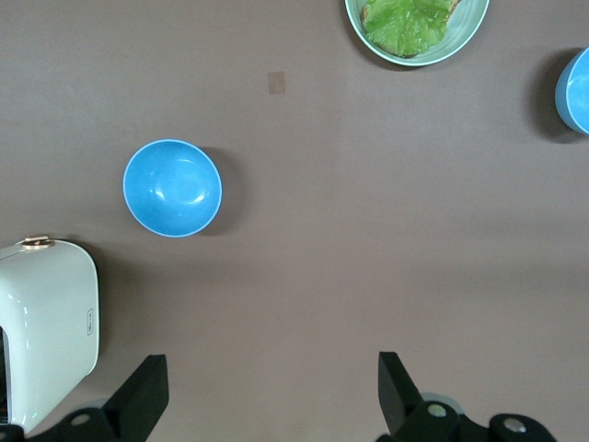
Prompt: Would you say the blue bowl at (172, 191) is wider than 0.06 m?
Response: yes

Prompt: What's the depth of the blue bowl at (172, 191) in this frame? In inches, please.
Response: 20.9 in

